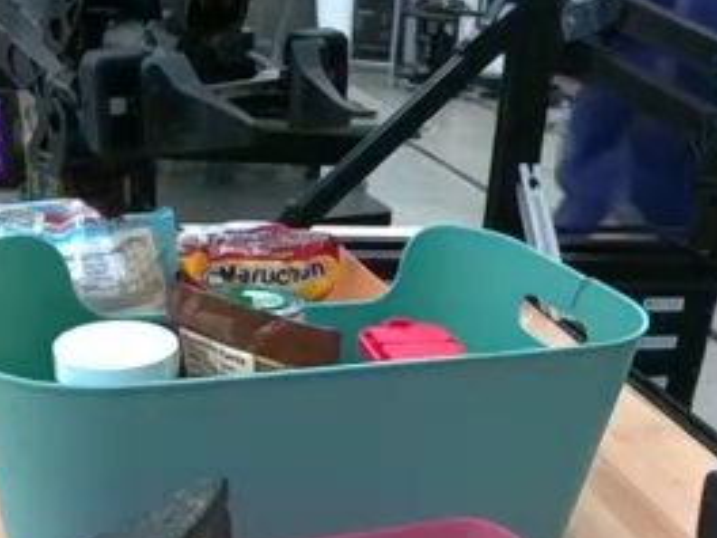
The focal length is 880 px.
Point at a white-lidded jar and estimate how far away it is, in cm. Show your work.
Location: (115, 354)
Edges: (52, 354), (180, 354)
Size in the image = 180 − 52 = 128 px
Physical size ≈ 4.5 cm
Distance = focal length × physical size / size in the image = 880 × 4.5 / 128 = 30.9 cm
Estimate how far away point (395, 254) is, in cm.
81.0
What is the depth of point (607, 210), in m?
0.940
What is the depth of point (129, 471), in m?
0.280
